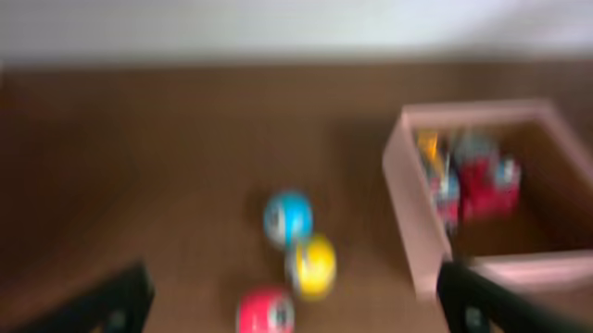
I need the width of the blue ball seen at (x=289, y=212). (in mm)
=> 56 mm
